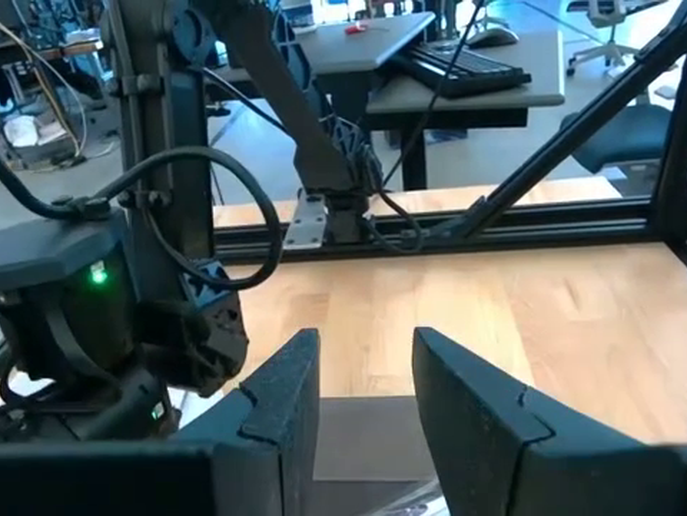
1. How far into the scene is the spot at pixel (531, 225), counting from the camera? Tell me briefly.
Relative to the camera, the spot at pixel (531, 225) sits at a depth of 561 mm.
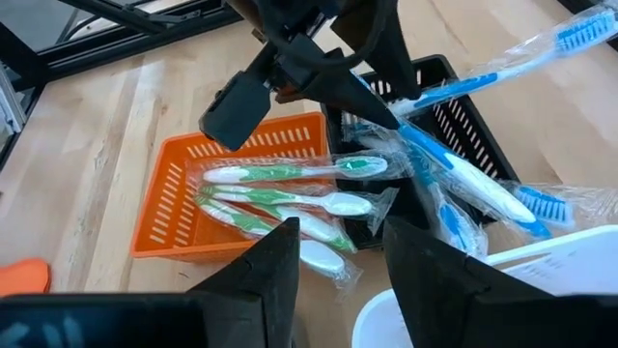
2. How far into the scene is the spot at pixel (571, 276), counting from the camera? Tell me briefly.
Relative to the camera, the spot at pixel (571, 276) sits at a depth of 169 mm.
